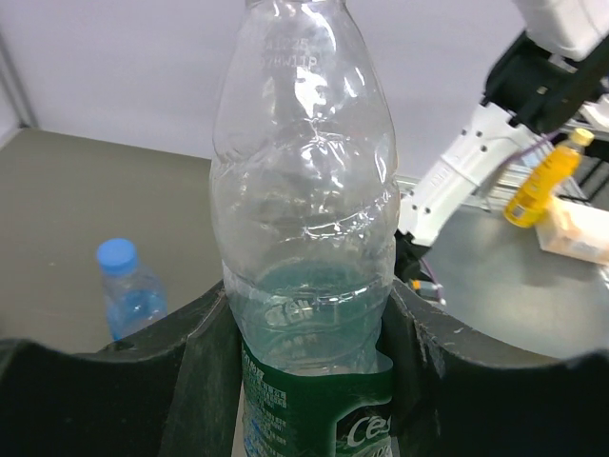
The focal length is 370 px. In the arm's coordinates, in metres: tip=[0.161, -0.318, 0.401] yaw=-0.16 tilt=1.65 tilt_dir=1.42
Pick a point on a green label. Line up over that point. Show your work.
Green label: pixel (337, 414)
Where the gripper would land: (311, 276)
Error right in the image: about 0.005 m
Error up in the image: about -0.057 m
Image right, in the arm's axes = (cos(yaw), sin(yaw)) = (cos(-0.16), sin(-0.16)) = (0.987, -0.159)
Image up, in the arm's axes = (-sin(yaw), cos(yaw)) = (0.159, 0.987)
Move = error right * image right + error up * image up = 0.005 * (0.987, -0.159) + (-0.057) * (0.159, 0.987) = (-0.004, -0.057) m
Goal = tip + move = (0.161, -0.318) + (-0.004, -0.057) = (0.157, -0.375) m
Distance to move = sqrt((-0.004)^2 + (-0.057)^2) = 0.057 m
Lined up to begin with (within 0.02 m)? 0.057 >= 0.02, so no
